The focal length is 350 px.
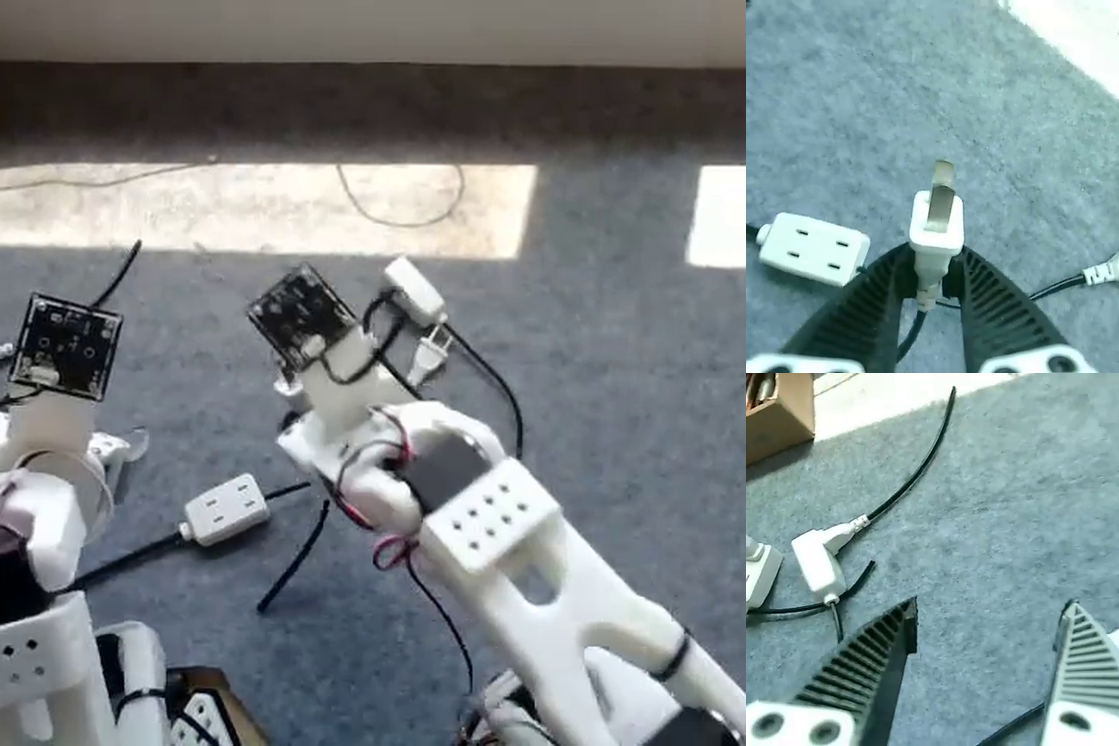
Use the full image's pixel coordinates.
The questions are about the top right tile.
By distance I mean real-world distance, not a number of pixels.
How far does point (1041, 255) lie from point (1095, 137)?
3.38 inches

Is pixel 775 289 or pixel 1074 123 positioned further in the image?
pixel 1074 123

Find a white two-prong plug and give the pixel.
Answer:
[935, 222]

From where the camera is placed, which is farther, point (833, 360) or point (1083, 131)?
point (1083, 131)

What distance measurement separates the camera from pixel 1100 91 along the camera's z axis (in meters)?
0.231

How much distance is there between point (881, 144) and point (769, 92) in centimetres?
7.8

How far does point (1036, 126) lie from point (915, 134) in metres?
0.078

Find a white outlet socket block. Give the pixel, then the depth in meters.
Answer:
[814, 247], 0.184 meters

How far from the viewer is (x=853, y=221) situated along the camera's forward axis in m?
0.207

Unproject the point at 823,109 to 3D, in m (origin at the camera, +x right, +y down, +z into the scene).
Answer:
(-0.068, -0.048, 0.225)

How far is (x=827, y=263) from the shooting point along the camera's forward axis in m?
0.181

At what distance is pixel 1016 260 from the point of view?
0.201 meters

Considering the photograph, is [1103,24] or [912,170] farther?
[1103,24]

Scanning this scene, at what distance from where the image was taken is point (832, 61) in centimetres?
23.4

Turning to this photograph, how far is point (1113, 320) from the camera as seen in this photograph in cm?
19.3

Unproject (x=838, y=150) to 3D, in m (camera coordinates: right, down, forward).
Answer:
(-0.057, -0.022, 0.218)

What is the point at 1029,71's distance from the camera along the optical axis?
9.23 inches

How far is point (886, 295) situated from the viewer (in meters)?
0.100

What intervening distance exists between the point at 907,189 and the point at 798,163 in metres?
0.067
